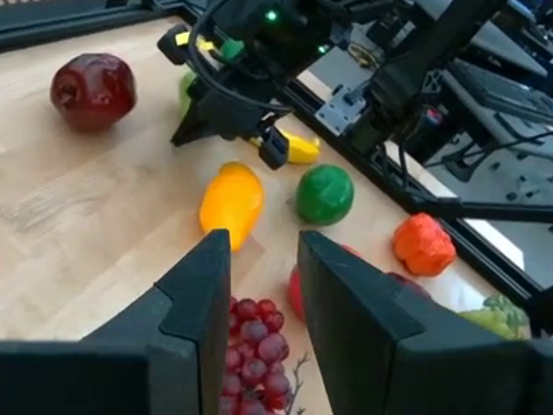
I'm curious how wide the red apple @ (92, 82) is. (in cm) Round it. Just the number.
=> 8
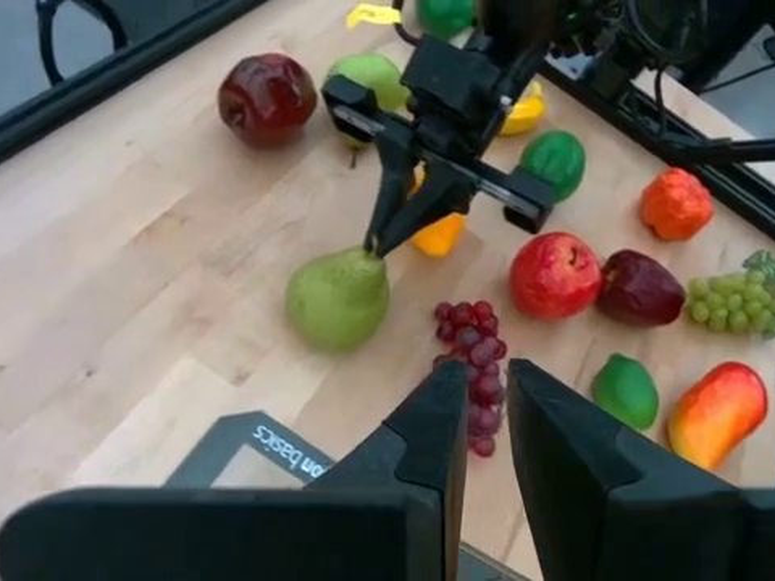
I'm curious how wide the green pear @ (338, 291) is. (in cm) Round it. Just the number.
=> 8
